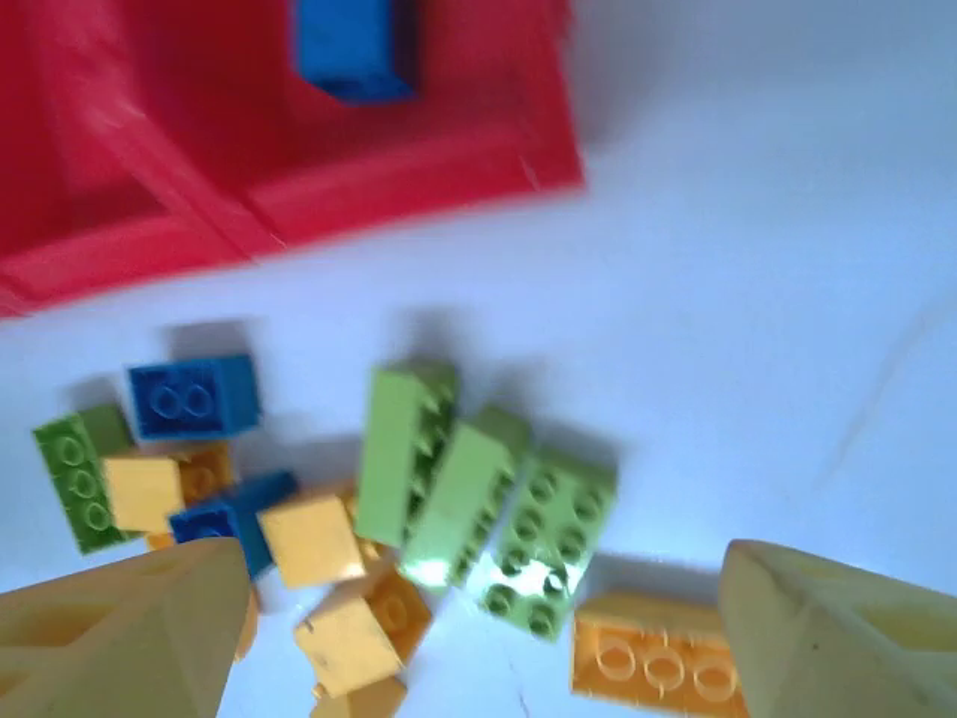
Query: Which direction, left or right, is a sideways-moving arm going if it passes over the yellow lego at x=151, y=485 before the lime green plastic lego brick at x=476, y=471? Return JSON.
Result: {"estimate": "right"}
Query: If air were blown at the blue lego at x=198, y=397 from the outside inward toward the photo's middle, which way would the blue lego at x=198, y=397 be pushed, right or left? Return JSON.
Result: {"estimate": "right"}
